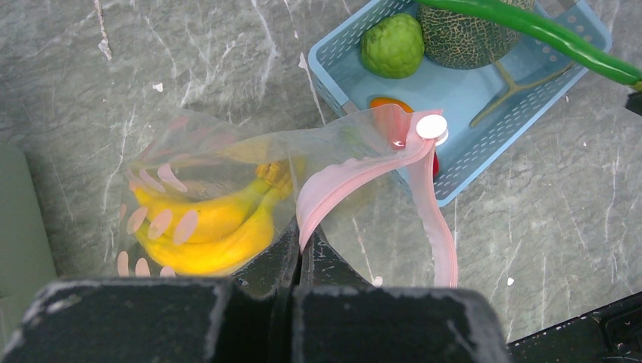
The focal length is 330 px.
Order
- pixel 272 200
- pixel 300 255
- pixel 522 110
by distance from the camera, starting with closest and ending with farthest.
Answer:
1. pixel 300 255
2. pixel 272 200
3. pixel 522 110

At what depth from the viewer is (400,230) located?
0.409 meters

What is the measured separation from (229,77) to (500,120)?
34.5cm

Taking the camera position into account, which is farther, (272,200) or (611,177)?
(611,177)

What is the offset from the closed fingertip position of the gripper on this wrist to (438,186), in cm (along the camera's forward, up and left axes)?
(22.2, 1.4, -14.1)

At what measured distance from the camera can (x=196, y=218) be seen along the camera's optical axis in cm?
27.5

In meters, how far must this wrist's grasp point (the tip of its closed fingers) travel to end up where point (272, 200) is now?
0.148

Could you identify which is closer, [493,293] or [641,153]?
[493,293]

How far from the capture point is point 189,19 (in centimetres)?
40.2

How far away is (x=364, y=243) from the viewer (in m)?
0.403

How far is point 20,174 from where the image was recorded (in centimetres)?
34.5

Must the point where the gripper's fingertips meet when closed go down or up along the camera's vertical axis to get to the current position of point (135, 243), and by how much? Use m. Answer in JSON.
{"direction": "down", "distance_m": 0.050}

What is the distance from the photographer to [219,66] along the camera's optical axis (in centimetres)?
40.1

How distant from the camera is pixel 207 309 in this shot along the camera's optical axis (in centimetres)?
3.2

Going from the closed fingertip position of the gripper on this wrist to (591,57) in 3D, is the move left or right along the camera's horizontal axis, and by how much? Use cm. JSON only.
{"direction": "right", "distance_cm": 20.3}

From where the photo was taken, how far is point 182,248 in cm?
27.7

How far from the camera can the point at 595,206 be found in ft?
1.445

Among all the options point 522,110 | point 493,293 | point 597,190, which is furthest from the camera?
point 597,190

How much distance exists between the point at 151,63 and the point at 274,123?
0.165 metres

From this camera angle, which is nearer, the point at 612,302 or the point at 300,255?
the point at 300,255

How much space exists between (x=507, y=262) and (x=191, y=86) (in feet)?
1.497

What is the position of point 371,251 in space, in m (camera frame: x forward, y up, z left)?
(0.403, -0.084, -0.063)

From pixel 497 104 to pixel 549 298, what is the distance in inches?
10.33

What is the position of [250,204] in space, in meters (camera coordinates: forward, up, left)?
(0.285, -0.018, 0.061)

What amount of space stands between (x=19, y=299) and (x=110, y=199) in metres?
0.124

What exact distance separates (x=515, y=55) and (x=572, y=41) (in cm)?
23.4

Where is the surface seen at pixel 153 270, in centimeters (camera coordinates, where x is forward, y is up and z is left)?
(35.3, -9.4, 18.1)
